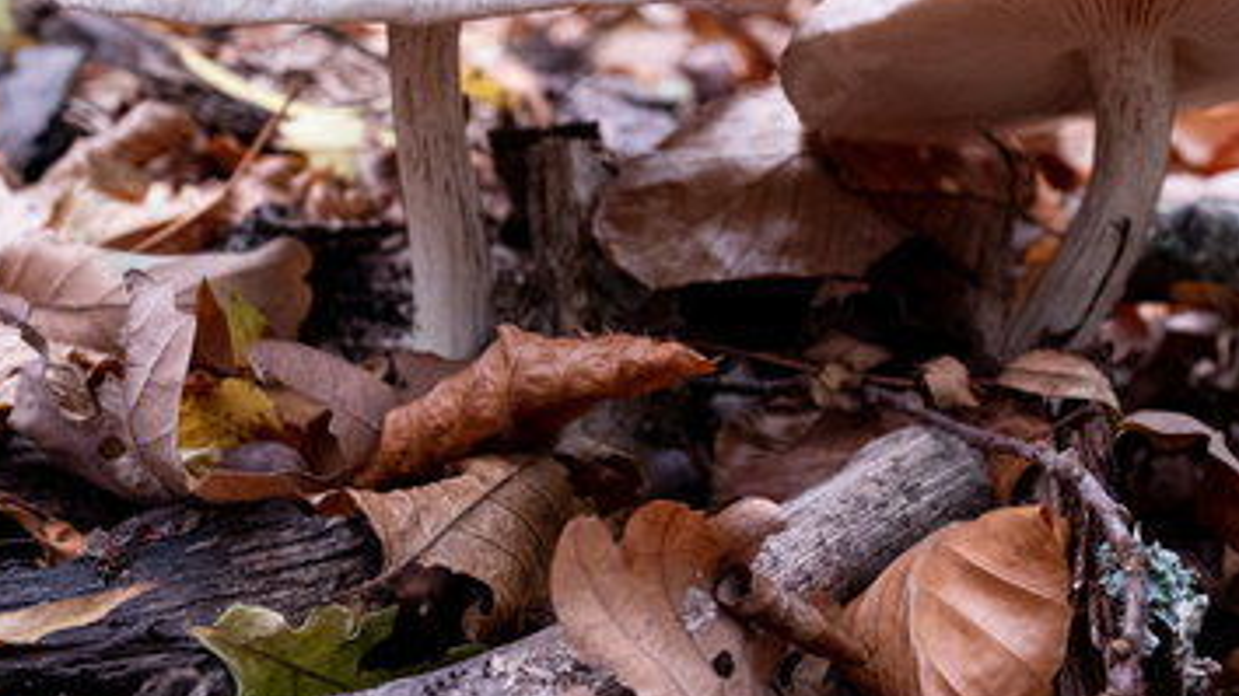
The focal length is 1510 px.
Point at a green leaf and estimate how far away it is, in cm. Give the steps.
Location: (295, 652)
Endpoints: (190, 631), (400, 673)
Size in pixels = sqrt((400 - 190)^2 + (673 - 631)^2) = 214 px
Actual size ≈ 3.5 cm
Distance from the camera = focal length * actual size / size in pixels = 1510 * 3.5 / 214 = 24.7 cm
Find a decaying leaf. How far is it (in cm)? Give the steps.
Location: (523, 396)
Endpoints: (355, 480), (691, 348)
Size in pixels = sqrt((691 - 355)^2 + (480 - 348)^2) = 361 px
Actual size ≈ 6.7 cm
Distance from the camera = focal length * actual size / size in pixels = 1510 * 6.7 / 361 = 28.0 cm
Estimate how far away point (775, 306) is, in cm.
37.3
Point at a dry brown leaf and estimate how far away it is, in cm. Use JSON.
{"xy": [103, 295], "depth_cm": 33.3}
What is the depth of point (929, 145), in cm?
40.7
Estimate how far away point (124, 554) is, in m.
0.263
